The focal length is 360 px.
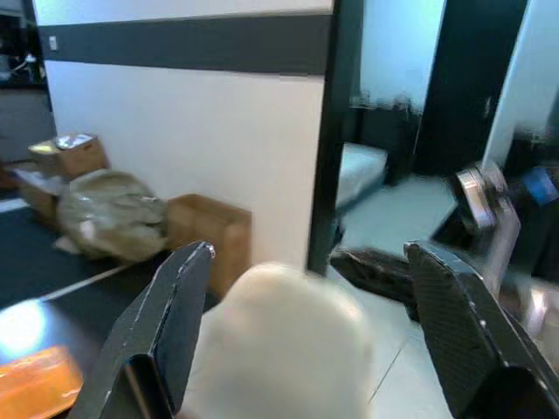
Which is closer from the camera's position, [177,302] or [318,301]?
[177,302]

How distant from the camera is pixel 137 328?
0.071 m

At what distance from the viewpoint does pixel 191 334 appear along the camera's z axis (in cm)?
8.7

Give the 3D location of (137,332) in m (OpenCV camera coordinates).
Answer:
(-0.028, 0.024, 0.071)

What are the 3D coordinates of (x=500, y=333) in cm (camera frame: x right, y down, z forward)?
(4.4, 2.5, 7.0)

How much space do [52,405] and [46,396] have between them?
0.058ft

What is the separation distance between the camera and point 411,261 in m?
0.108

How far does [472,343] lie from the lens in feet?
0.241

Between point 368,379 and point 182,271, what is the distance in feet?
1.388

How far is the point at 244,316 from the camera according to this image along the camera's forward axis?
58.8 cm

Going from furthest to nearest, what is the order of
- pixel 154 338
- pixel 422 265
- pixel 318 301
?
1. pixel 318 301
2. pixel 422 265
3. pixel 154 338

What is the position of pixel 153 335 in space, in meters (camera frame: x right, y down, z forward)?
(-0.025, 0.025, 0.069)

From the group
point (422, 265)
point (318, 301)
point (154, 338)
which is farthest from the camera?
point (318, 301)

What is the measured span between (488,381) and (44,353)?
1.868 ft

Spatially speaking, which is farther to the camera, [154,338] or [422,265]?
[422,265]

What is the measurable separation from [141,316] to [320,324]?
45.9 centimetres

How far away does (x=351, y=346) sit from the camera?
0.464 metres

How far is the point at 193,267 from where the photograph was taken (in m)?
0.094

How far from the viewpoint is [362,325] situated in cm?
46.0

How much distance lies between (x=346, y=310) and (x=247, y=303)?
0.180 m

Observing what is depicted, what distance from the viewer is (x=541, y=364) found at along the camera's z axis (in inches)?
2.56
